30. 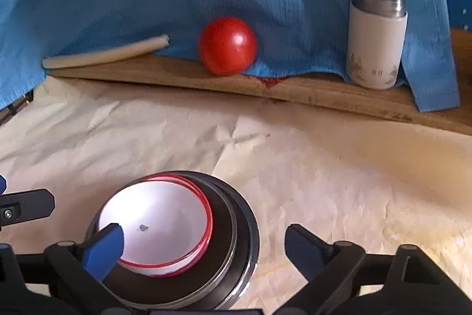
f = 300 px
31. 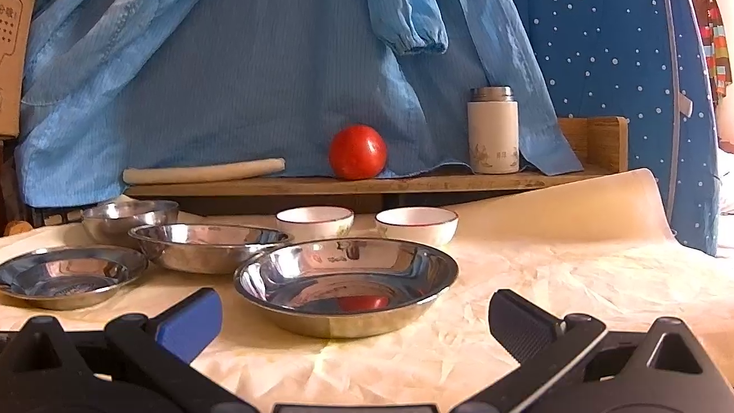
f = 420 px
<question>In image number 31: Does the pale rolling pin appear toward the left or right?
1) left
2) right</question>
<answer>1</answer>
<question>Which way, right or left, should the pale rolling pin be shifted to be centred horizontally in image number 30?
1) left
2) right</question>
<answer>2</answer>
